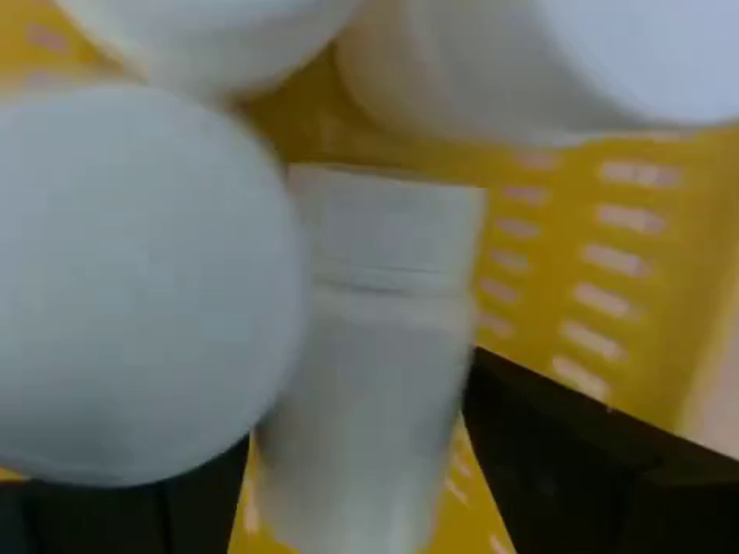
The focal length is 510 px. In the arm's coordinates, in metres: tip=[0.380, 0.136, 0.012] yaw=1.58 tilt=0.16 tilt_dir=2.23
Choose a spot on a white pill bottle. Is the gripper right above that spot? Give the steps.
White pill bottle: pixel (357, 426)
Spot straight below the gripper: (351, 364)
Gap right in the picture ≈ -0.004 m
Gap up in the picture ≈ 0.001 m
Picture right, in the arm's axes = (cos(yaw), sin(yaw)) = (cos(1.58), sin(1.58)) = (-0.009, 1.000)
Picture up, in the arm's axes = (-sin(yaw), cos(yaw)) = (-1.000, -0.009)
Move = gap right × picture right + gap up × picture up = -0.004 × (-0.009, 1.000) + 0.001 × (-1.000, -0.009) = (-0.001, -0.004) m
New position = tip + move = (0.380, 0.136) + (-0.001, -0.004) = (0.379, 0.132) m
Distance to move = √((-0.001)² + (-0.004)²) = 0.004 m
Lined up (within 0.02 m)? 0.004 < 0.02, so yes
